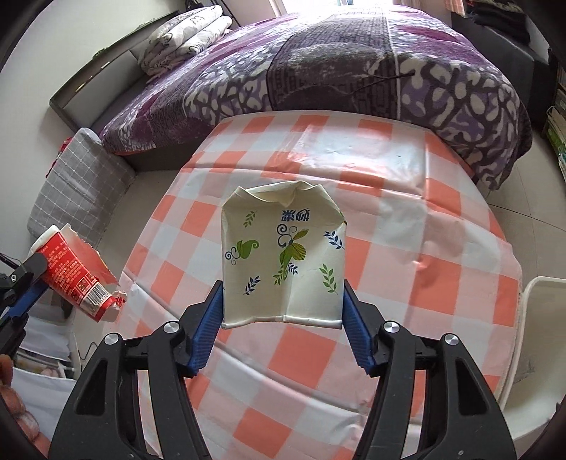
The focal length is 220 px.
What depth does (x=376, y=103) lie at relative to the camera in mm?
316

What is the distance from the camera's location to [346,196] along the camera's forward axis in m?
0.252

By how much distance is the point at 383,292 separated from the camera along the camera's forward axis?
0.645ft

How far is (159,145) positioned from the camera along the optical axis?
701 millimetres

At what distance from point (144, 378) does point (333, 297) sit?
1.096ft

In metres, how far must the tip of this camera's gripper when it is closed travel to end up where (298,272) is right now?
0.031

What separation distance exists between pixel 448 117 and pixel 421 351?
389mm

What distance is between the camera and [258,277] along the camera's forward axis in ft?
0.350

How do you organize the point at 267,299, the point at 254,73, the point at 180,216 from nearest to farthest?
1. the point at 267,299
2. the point at 180,216
3. the point at 254,73

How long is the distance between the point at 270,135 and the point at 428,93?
11.76 inches

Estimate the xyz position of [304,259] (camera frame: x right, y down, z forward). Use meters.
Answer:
(0.010, 0.014, 0.105)

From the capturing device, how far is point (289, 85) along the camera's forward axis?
0.361m

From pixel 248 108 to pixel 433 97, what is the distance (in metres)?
0.390

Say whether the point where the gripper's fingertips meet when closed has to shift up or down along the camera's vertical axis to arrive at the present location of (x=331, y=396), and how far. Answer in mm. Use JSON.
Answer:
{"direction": "down", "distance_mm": 125}

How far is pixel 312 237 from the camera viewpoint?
0.352 ft

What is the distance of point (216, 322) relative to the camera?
0.299 ft

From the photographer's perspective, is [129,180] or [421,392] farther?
[129,180]

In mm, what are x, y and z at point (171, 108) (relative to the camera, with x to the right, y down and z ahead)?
(-345, -378, 529)

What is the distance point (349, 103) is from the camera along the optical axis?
1.112ft

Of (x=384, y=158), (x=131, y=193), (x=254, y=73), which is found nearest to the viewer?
(x=384, y=158)

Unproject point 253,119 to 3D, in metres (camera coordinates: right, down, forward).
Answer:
(-0.062, -0.234, 0.414)

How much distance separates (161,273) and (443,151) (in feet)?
1.575

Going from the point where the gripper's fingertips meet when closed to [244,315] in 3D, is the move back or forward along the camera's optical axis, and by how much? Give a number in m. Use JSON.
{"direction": "back", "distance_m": 0.025}

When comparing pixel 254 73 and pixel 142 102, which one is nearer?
pixel 254 73

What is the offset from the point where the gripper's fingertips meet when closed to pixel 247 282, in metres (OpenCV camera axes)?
(-0.019, -0.011, -0.023)

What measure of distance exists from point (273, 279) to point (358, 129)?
299 millimetres
